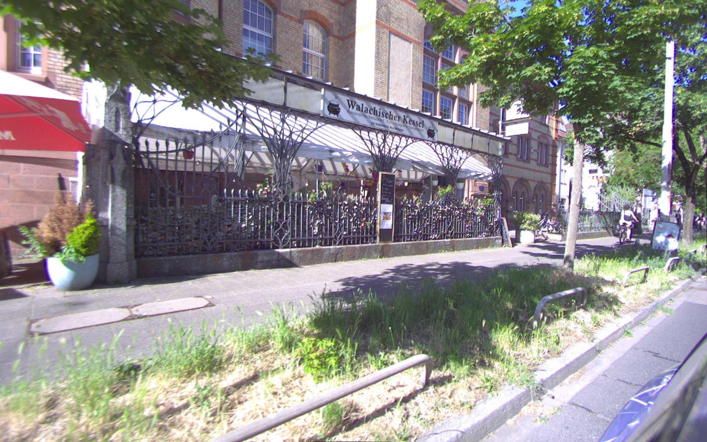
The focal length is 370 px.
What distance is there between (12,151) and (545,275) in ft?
34.7

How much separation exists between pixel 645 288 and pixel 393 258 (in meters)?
4.77

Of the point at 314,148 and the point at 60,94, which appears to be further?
the point at 314,148

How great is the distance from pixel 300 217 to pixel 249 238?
1280 mm

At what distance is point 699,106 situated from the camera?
40.7 ft

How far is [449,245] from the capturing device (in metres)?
10.8

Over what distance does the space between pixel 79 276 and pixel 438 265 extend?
632cm

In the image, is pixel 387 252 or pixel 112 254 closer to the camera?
pixel 112 254

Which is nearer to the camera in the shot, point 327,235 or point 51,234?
point 51,234

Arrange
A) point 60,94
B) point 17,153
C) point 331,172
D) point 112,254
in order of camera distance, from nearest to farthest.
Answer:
point 60,94 < point 112,254 < point 17,153 < point 331,172

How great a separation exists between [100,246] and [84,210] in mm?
573

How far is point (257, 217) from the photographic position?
700 centimetres

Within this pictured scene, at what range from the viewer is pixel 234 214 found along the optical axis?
6614 millimetres

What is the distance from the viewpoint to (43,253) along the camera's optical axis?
14.9 feet

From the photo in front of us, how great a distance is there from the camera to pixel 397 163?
30.9 ft

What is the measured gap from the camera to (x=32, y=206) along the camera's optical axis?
776 centimetres

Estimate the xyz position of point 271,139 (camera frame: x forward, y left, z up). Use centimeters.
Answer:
(706, 148, 144)

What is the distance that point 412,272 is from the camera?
6.94m

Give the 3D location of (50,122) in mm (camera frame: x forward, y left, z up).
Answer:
(6960, 5683, 1728)

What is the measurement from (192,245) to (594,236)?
20.0 m

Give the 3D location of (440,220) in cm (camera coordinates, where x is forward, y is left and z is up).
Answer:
(1074, -270, -10)

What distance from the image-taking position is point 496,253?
404 inches

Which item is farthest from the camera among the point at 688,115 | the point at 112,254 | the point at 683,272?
the point at 688,115
